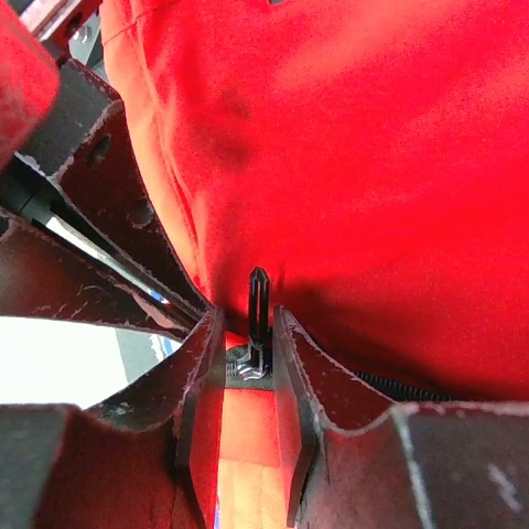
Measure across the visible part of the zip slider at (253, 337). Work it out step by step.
True size ~ 3.6 cm
Edge pixels: (253, 269), (253, 378)
Size in the image = 378 - 269 = 109 px
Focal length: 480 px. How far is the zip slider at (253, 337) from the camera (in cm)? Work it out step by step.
Depth = focal length * true size / size in the image = 480 * 3.6 / 109 = 15.9 cm
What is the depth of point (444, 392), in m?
0.12
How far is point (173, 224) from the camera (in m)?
0.20
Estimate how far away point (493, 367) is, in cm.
10.8
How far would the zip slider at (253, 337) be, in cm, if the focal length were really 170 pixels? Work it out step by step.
Depth = focal length * true size / size in the image = 170 * 3.6 / 109 = 5.6 cm
